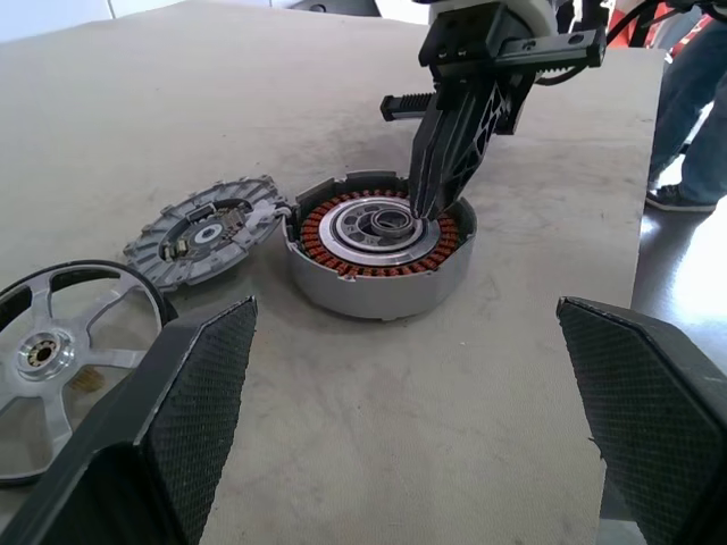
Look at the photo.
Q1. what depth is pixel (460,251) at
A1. Around 20.1 centimeters.

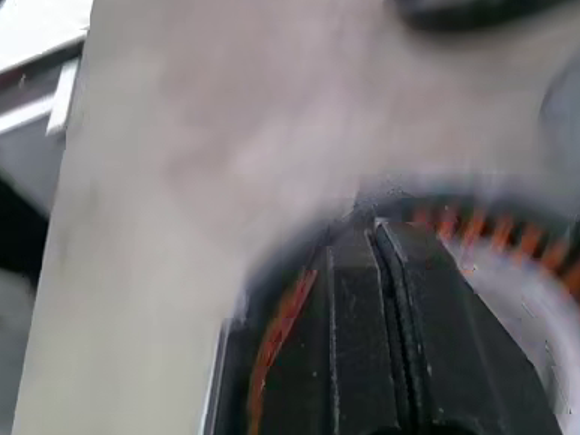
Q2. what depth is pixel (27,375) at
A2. Around 21.1 centimeters.

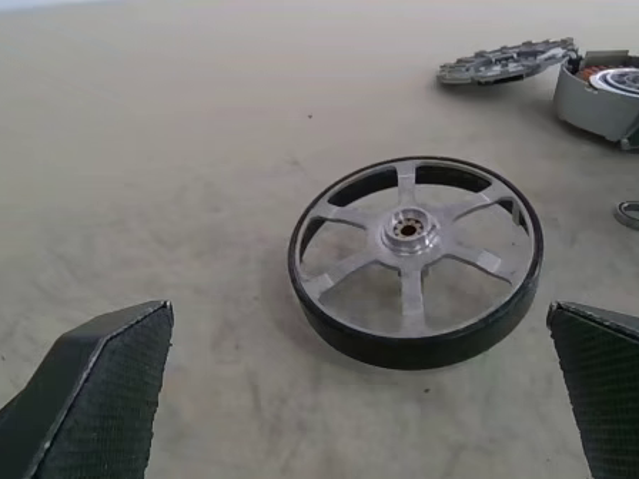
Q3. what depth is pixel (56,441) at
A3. Around 5.9 centimeters.

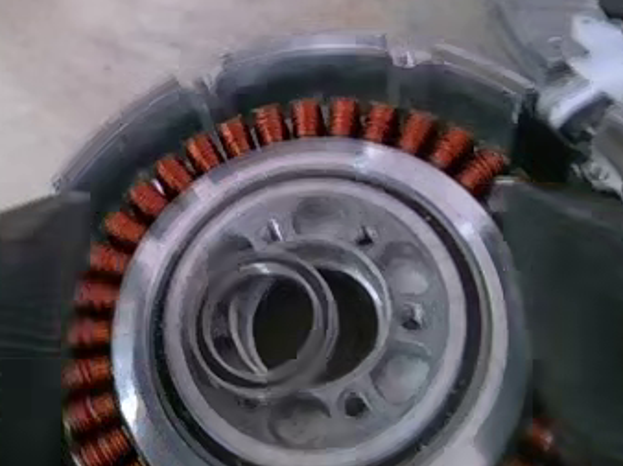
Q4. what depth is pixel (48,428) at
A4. Around 7.7 centimeters.

